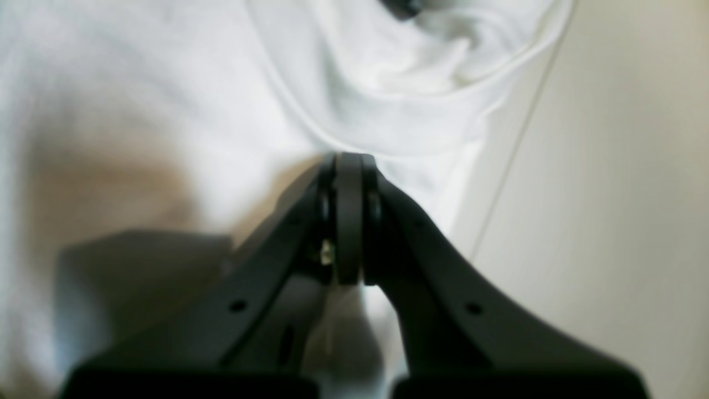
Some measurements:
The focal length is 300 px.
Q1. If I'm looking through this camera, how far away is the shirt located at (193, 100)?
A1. 4.6 inches

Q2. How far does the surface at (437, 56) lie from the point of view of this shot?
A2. 6.0 inches

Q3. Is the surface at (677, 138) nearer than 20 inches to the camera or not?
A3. Yes

